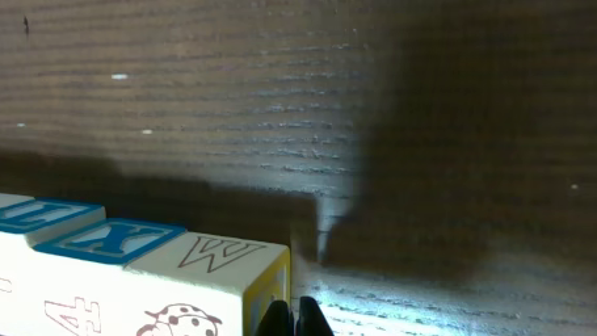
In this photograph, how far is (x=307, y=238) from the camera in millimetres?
110

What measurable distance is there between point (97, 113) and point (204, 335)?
75 millimetres

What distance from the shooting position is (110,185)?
5.01 inches

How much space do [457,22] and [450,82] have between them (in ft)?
0.04

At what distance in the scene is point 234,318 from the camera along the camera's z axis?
83 mm

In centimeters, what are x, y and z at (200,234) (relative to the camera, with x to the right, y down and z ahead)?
(-2.7, 1.8, 11.4)

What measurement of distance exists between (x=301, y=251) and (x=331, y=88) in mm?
42

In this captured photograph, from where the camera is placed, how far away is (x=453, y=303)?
0.10 metres

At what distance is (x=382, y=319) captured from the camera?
10.7 centimetres

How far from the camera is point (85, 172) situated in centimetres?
12.9

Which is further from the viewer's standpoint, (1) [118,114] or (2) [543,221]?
(1) [118,114]

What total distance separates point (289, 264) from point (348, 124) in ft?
0.13

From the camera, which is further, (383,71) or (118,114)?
(118,114)

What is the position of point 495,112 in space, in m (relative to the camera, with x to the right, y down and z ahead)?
(0.042, -0.012, 0.092)

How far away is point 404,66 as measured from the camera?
9.6 centimetres

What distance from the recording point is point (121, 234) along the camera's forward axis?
0.11 m

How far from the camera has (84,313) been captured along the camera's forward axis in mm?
95

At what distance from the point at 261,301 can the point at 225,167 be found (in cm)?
3.8

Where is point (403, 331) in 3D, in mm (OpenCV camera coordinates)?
(26, 41, 106)

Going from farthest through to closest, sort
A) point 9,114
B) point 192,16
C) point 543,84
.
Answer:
point 9,114 → point 192,16 → point 543,84

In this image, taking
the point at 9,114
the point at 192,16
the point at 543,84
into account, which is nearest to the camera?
the point at 543,84

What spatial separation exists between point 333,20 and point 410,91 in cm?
2.4

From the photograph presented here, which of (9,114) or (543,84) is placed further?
(9,114)
